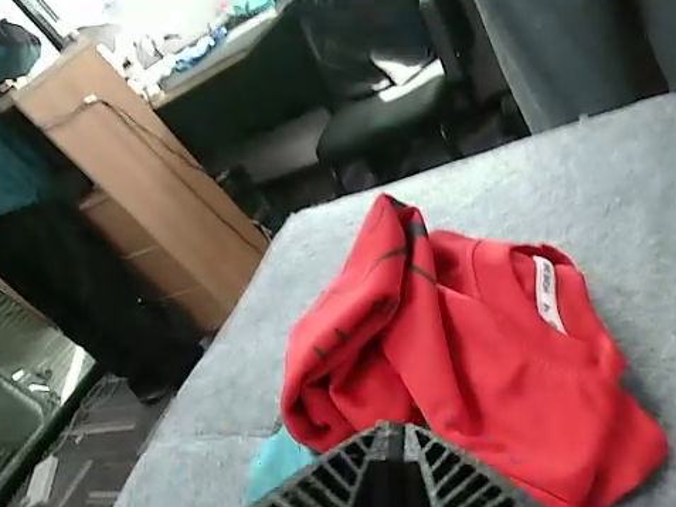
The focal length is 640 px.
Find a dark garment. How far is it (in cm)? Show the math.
Position in the image: (47, 251)
Opposite edges: (61, 329), (121, 261)
Span in the image = √((121 - 61)² + (329 - 261)²) = 91 px
Real span ≈ 27.6 cm
Depth = focal length · real span / span in the image = 640 · 27.6 / 91 = 194.1 cm
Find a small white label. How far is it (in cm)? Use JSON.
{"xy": [547, 300], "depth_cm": 32.9}
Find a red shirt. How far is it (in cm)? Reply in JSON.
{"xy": [472, 339], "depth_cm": 30.8}
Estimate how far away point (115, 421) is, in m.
2.21
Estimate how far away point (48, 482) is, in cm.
217.0
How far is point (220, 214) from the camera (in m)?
2.09
